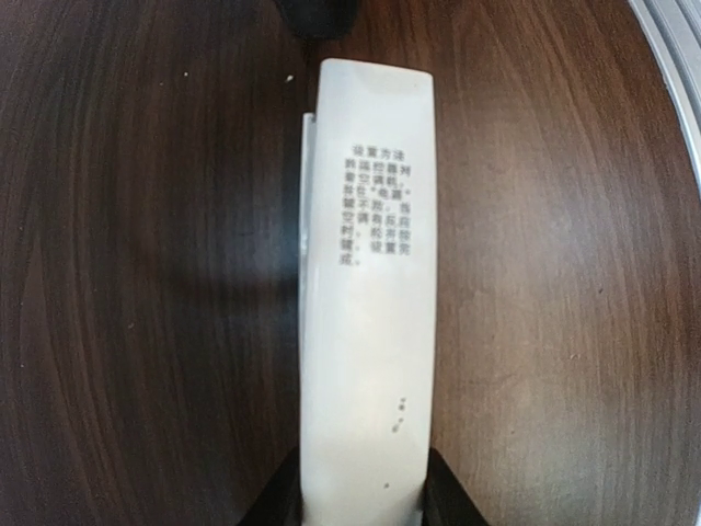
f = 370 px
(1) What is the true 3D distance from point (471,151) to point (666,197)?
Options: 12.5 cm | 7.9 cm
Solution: 7.9 cm
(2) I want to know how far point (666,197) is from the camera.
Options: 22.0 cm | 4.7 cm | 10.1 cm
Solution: 10.1 cm
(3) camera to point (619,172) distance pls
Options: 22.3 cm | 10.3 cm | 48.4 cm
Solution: 10.3 cm
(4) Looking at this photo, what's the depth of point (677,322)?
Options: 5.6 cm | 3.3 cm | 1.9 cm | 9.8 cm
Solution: 9.8 cm
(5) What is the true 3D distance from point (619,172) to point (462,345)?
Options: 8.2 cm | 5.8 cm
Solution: 8.2 cm
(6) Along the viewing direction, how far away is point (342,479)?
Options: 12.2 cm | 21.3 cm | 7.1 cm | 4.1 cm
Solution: 7.1 cm
